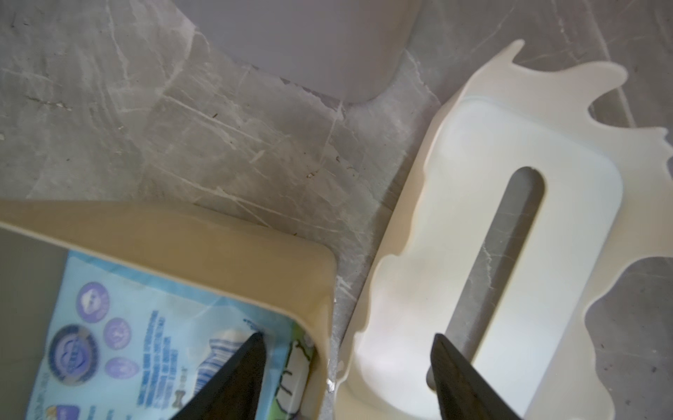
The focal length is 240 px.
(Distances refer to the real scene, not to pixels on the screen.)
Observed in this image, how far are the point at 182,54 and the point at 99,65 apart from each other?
0.052 metres

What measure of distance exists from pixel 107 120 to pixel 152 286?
0.391ft

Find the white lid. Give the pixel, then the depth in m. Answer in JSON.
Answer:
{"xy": [455, 218], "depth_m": 0.145}

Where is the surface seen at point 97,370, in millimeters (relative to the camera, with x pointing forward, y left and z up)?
(93, 97, -59)

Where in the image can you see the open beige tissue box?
[204,247]

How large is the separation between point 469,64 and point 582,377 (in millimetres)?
195

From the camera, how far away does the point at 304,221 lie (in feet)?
0.482

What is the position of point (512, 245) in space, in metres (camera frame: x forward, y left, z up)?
(0.146, -0.105, -0.020)

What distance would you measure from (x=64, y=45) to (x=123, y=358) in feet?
0.581

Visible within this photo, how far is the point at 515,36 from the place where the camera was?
14.1cm

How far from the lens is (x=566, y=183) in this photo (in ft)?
0.470

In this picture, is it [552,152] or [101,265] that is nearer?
[101,265]

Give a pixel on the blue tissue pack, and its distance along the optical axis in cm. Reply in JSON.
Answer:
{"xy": [145, 327], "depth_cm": 9.3}

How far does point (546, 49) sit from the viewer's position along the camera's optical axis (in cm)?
14.1

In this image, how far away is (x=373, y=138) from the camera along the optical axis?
144 millimetres

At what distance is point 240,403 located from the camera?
7.6 cm

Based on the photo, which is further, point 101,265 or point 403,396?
point 403,396

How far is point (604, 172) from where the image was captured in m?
0.143

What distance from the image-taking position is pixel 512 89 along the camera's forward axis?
5.22 inches
